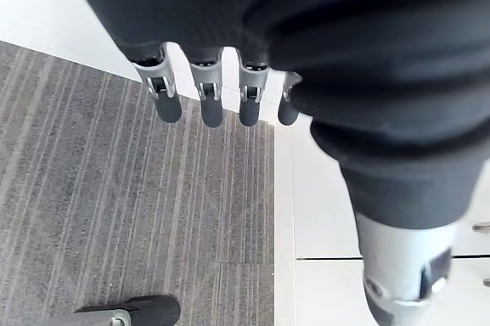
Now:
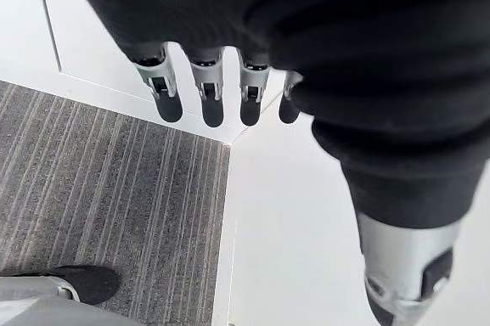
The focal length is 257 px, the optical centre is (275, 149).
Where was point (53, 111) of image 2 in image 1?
[140, 96]
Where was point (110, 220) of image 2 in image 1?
[193, 183]
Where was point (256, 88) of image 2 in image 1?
on the gripper
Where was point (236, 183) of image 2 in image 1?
[285, 155]
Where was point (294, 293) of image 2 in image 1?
hidden
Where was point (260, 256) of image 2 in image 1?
[321, 204]
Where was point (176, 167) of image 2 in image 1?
[235, 143]
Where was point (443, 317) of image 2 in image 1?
[486, 192]
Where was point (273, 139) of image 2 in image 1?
hidden
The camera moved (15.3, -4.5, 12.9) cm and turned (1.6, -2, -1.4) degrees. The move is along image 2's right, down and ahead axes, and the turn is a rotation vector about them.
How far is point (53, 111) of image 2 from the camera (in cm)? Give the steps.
In image 1: (140, 96)
Lens distortion: small
Corrected for the turn = (140, 96) rotated by (-1.6, 2, 1.4) degrees = (153, 101)
Shift in x = 153 - 53 = 100 px
Pixels from centre = 153 - 275 = -122 px
Depth = (focal length * move right - pixels from centre * move ahead) / shift = (257 * 15.3 - (-122) * 12.9) / 100 = (3932.1 - (-1573.8)) / 100 = 5505.9 / 100 = 55.1 cm
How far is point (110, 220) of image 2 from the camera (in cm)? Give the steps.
In image 1: (193, 183)
Lens distortion: small
Corrected for the turn = (193, 183) rotated by (-1.6, 2, 1.4) degrees = (202, 188)
Shift in x = 202 - 110 = 92 px
Pixels from centre = 202 - 275 = -73 px
Depth = (focal length * move right - pixels from centre * move ahead) / shift = (257 * 15.3 - (-73) * 12.9) / 92 = (3932.1 - (-941.7)) / 92 = 4873.8 / 92 = 53.0 cm
